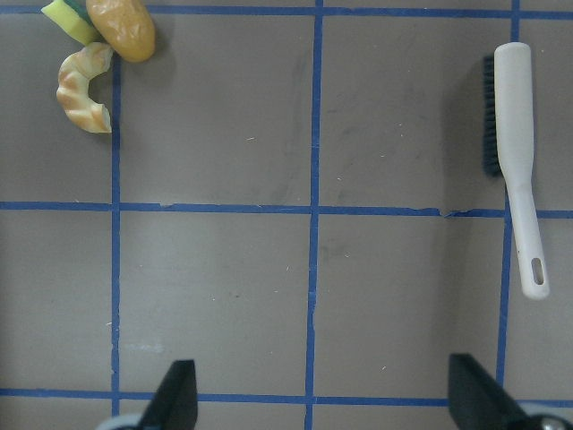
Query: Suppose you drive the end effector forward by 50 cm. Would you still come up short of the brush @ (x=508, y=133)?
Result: No.
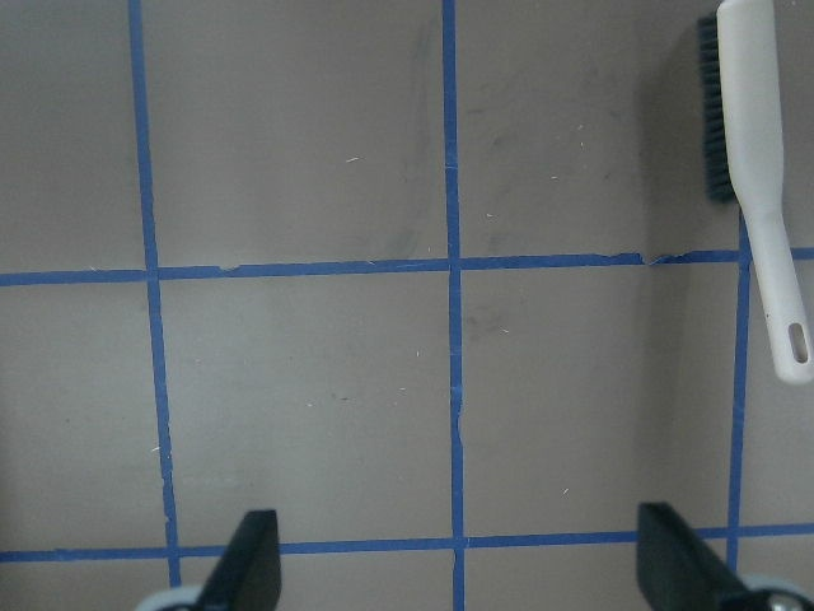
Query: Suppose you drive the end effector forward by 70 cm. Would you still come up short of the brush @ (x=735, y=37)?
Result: No.
